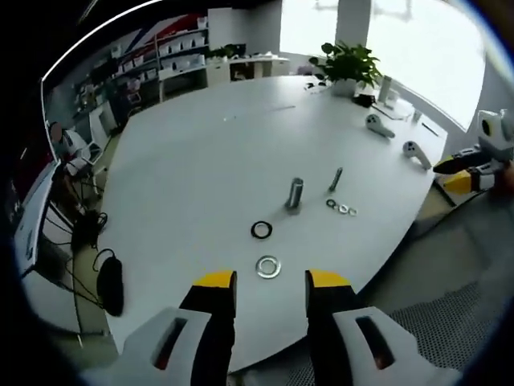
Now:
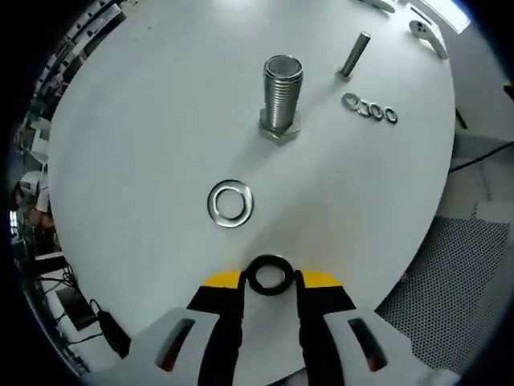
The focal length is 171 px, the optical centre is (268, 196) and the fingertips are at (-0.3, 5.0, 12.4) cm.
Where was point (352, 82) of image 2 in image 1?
[335, 193]
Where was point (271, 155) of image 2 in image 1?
[285, 218]
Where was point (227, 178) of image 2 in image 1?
[263, 220]
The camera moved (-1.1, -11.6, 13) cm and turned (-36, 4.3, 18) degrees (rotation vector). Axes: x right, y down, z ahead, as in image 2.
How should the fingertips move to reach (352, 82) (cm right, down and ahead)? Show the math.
Same point in image 1: (335, 193)
Lens distortion: too large to triangulate
Depth ~ 13.1 cm
Right of the camera ~ 8.6 cm
Down from the camera ~ -11.8 cm
Offset = (right, down, depth) - fingertips = (8.6, -11.8, 13.1) - (-0.3, 5.0, 12.4) = (8.9, -16.8, 0.7) cm
Between the fingers? no
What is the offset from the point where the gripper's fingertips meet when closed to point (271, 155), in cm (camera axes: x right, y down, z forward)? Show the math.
Same point in image 1: (285, 218)
Lens distortion: small
Without the rotation = (285, 218) rotated by (36, -4.3, -18) degrees = (261, 99)
Parallax in y = 99 - 155 = -56 px
Pixels from centre = 99 - 196 = -97 px
Depth = (focal length * move down - pixels from centre * move ahead) / parallax = (171 * (-11.6) - (-97) * 13) / (-56) = (-1983.6 - (-1261)) / (-56) = -722.6 / (-56) = 12.9 cm
Right of the camera = (x - centre x) * depth / focal length = (271 - 268) * 12.9 / 171 = 0.2 cm
Down from the camera = (y - centre y) * depth / focal length = (155 - 196) * 12.9 / 171 = -3.1 cm
Offset = (right, down, depth) - fingertips = (0.2, -3.1, 12.9) - (-0.3, 5.0, 12.4) = (0.5, -8.1, 0.5) cm
Between the fingers? no
